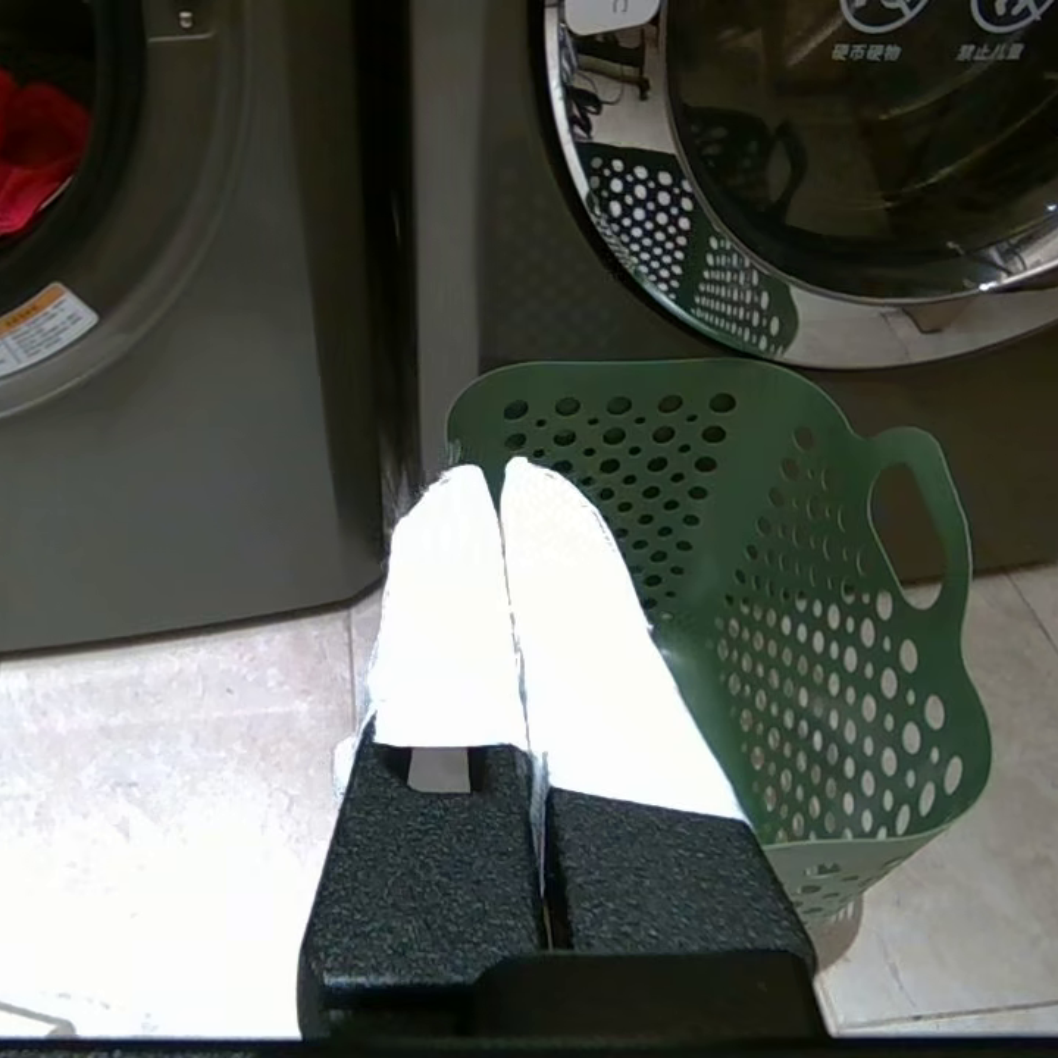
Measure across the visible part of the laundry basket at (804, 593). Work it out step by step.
Real span: about 36.1 cm
Edges: (632, 361), (965, 809)
Span in the image = sqrt((965 - 632)^2 + (809 - 361)^2) = 558 px
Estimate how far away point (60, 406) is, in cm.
68.7
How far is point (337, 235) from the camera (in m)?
0.647
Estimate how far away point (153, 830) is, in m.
0.774
